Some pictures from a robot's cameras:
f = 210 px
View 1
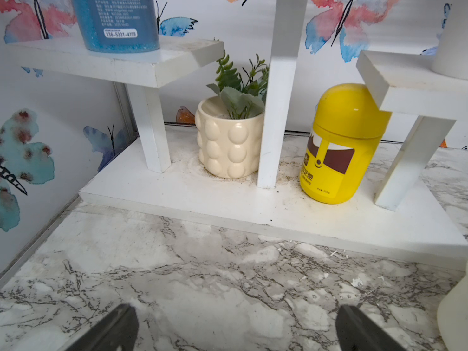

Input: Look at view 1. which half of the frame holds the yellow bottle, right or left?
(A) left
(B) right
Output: B
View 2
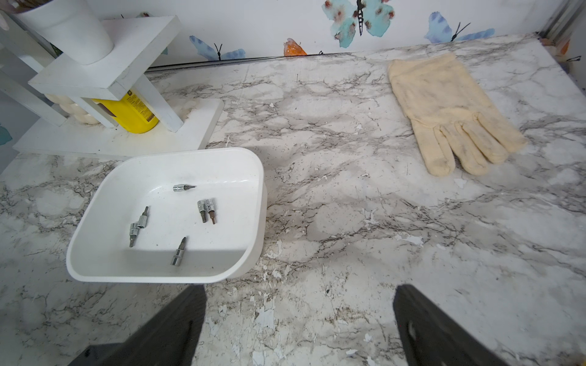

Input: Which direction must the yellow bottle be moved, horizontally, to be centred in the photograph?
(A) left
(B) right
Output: B
